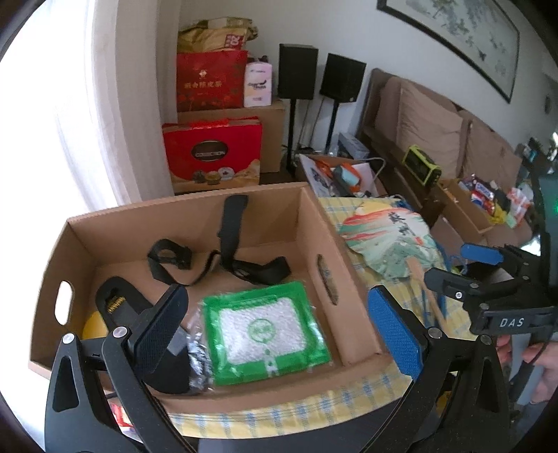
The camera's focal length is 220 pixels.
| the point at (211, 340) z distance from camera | 22.1 cm |
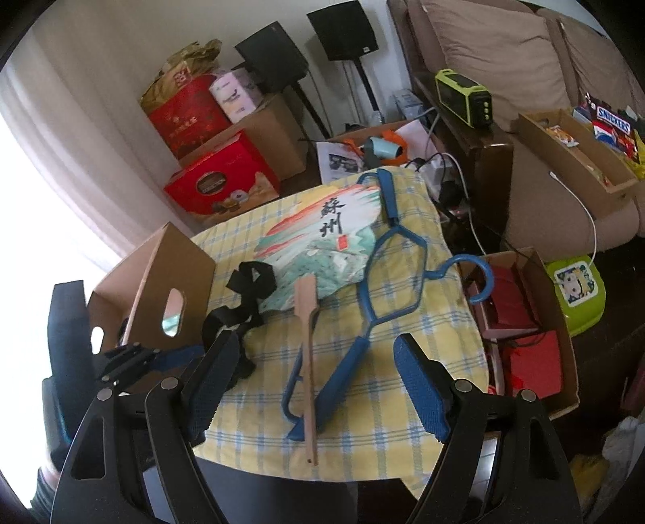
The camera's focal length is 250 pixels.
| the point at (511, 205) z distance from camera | 40.7 cm |
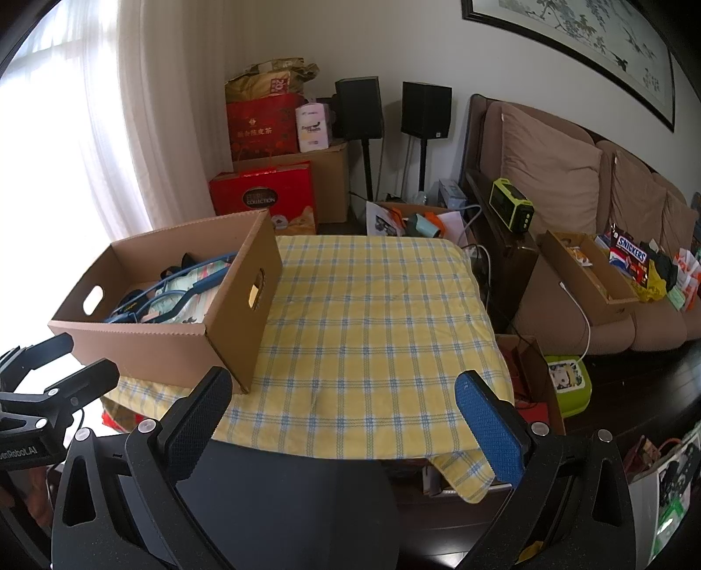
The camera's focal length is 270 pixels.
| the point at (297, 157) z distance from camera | 76.9 cm |
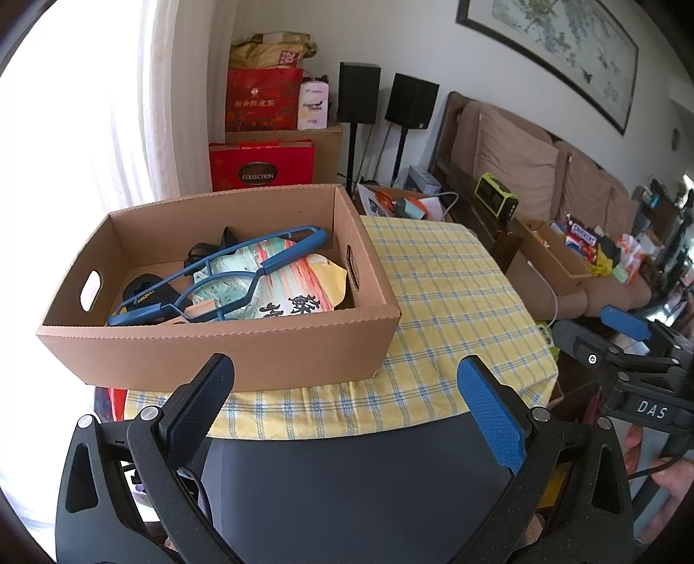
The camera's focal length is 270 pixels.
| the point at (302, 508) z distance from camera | 17.9 cm |
